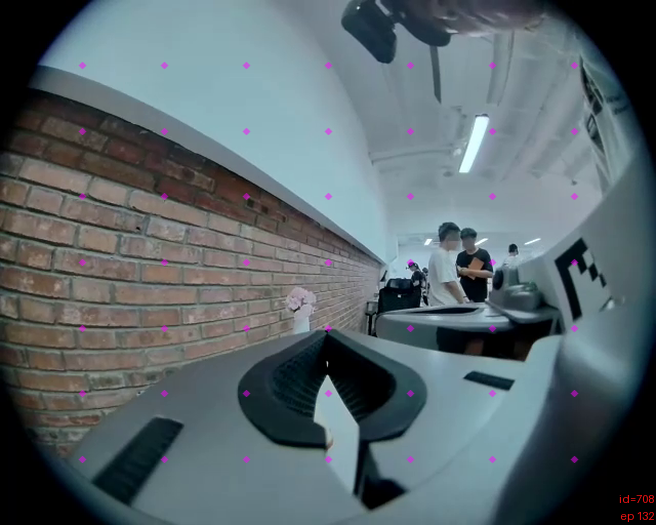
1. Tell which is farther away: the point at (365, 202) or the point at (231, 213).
The point at (365, 202).
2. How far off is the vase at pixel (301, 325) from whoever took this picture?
Around 60.9 cm.
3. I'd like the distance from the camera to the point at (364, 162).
Around 156.6 cm.
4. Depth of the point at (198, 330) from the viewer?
Around 36.3 cm.
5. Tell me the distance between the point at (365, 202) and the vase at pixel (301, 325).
Around 136.3 cm.
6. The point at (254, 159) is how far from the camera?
Around 38.5 cm.
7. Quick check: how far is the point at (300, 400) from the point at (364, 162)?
Around 196.3 cm.
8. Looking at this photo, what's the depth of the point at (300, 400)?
Around 7.1 cm.
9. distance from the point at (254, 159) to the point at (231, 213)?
Around 19.9 cm.
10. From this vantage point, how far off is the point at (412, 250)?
Around 411.8 cm.
